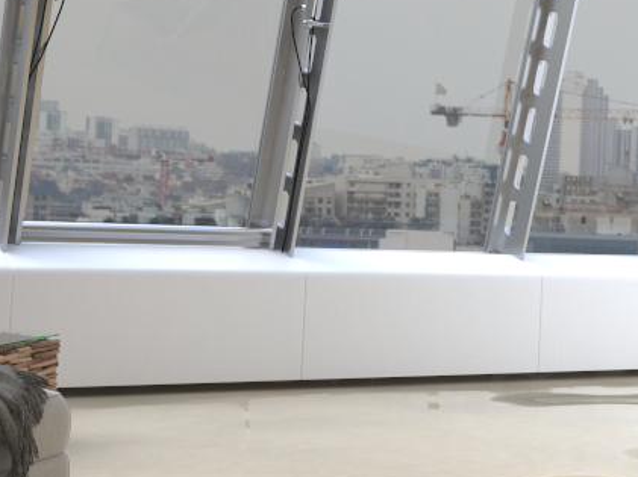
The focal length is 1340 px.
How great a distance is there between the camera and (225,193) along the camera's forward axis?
24.6 ft

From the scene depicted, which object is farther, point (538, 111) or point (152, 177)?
point (538, 111)

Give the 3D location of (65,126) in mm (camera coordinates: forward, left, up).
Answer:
(7010, 1294, 580)

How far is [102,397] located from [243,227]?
1.25 m

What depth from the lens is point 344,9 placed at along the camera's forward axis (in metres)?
7.42

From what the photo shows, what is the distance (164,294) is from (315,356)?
0.93 m

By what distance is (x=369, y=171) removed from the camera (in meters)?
7.82

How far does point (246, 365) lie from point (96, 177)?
1261mm

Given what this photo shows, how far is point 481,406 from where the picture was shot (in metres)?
6.91

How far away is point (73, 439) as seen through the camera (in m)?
5.68

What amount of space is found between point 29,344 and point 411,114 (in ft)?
10.0

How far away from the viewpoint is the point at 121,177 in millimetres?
7228

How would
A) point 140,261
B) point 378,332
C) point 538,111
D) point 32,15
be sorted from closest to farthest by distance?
point 32,15
point 140,261
point 378,332
point 538,111

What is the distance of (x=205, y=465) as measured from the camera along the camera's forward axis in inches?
206

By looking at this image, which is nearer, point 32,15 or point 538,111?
point 32,15

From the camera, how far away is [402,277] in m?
7.51

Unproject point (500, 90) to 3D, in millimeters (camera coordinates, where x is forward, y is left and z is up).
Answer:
(8009, -1095, 894)

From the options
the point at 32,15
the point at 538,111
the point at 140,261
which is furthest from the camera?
the point at 538,111

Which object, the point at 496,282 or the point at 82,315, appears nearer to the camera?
the point at 82,315

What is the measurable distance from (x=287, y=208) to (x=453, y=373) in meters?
1.34

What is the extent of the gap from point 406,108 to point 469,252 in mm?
1076

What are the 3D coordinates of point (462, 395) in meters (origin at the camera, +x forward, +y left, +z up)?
(7.26, -0.78, -0.85)

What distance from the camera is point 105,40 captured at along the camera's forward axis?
694cm
